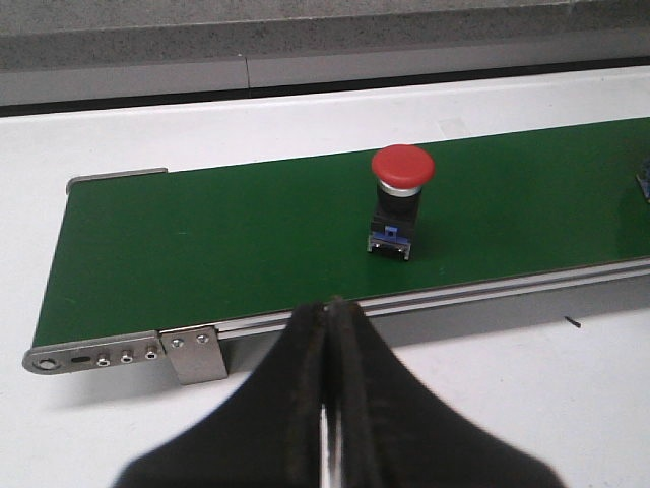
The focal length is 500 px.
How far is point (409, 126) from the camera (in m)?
0.575
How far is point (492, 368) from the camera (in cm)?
37.3
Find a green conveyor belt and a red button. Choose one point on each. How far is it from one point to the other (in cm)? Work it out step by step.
Green conveyor belt: at (175, 249), depth: about 35.7 cm
Red button: at (402, 165), depth: about 29.7 cm
Difference across the image: about 16.3 cm
Depth difference = 35.7 - 29.7 = 6.0 cm
Distance = sqrt(difference across the image^2 + depth difference^2) = sqrt(16.3^2 + 6.0^2) = 17.4 cm
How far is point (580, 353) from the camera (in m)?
0.381
